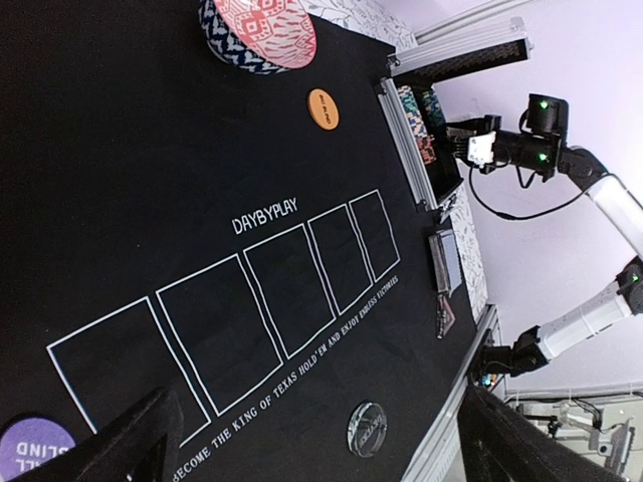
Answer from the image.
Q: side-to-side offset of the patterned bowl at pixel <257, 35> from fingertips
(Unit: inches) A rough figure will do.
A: 2 inches left
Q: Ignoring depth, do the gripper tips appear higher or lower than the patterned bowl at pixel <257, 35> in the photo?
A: lower
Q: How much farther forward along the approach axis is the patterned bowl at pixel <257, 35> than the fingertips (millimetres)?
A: about 276 millimetres
